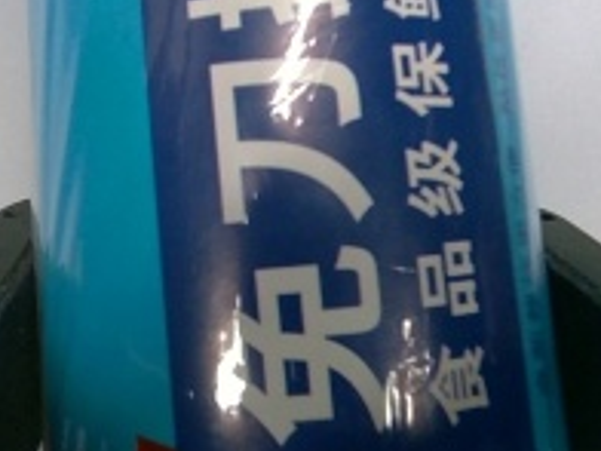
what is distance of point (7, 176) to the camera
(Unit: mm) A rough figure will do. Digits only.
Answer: 111
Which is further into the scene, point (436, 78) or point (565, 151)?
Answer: point (565, 151)
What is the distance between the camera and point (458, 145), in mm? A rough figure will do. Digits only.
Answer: 65
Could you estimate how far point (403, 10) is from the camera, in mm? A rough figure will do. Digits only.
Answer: 62
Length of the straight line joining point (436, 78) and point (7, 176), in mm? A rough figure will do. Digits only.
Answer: 80
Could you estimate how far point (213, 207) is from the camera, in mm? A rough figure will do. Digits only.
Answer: 59
